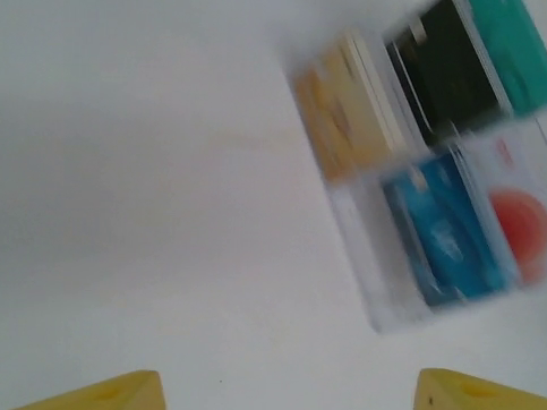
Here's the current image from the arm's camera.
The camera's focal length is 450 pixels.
- how far is the spot at pixel (1, 176) from the spot at pixel (312, 310) in real life
[centimetres]
- approximately 18.9 centimetres
- how far is the spot at pixel (352, 205) from the spot at pixel (88, 261) in real life
[centimetres]
- approximately 17.9 centimetres
- how far is the spot at pixel (30, 172) from the spot at pixel (447, 297) in real life
[centimetres]
- approximately 25.3 centimetres
- Estimate depth: the spot at pixel (447, 297). [centimetres]
- approximately 27.5 centimetres
- Looking at this photo, what's the depth of the spot at pixel (30, 172)? [centimetres]
- approximately 23.7 centimetres
- Along the viewing direction, how far away is the spot at pixel (352, 205)? [centimetres]
- approximately 32.0 centimetres
